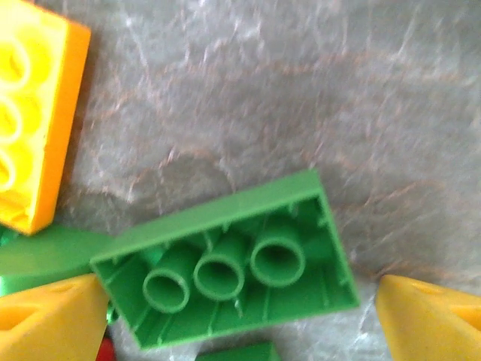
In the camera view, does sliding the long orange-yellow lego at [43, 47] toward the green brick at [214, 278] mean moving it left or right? right
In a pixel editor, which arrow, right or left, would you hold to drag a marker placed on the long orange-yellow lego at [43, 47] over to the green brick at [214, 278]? right
